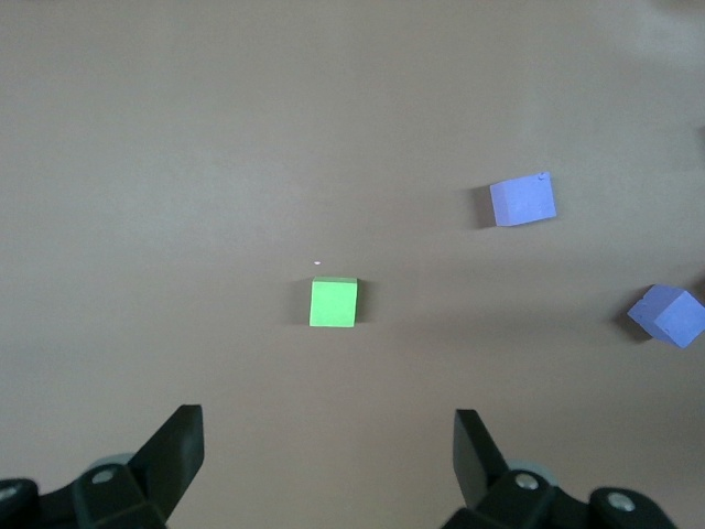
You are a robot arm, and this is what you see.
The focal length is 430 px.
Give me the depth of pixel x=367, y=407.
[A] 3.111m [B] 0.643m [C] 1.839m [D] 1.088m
B
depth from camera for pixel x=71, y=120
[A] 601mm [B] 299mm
A
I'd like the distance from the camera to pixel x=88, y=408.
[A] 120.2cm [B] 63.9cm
B
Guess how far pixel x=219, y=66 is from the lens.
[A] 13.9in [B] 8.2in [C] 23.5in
C
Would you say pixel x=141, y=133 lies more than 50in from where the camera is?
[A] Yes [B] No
B
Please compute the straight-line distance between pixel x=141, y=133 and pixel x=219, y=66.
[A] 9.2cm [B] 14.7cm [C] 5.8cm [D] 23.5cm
B
